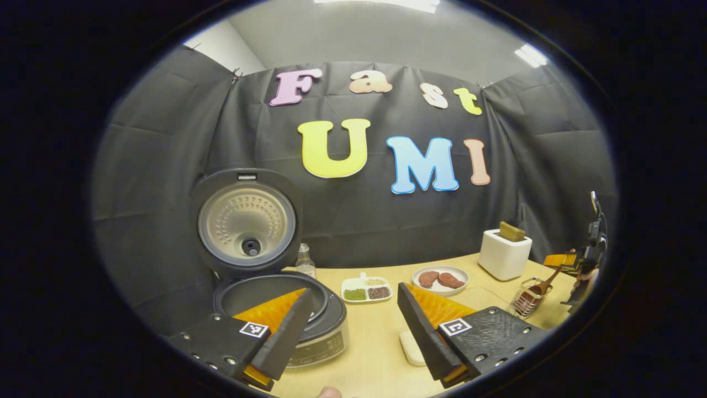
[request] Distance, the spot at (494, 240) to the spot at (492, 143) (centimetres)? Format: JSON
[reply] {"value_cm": 79.4}
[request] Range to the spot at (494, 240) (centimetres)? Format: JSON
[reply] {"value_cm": 54.6}
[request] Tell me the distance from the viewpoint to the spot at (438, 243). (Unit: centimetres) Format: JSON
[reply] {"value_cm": 89.5}
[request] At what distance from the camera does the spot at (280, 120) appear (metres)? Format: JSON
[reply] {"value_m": 0.841}
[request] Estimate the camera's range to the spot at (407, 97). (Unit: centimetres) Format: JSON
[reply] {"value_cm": 86.9}
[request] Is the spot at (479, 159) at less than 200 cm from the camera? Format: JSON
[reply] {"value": true}
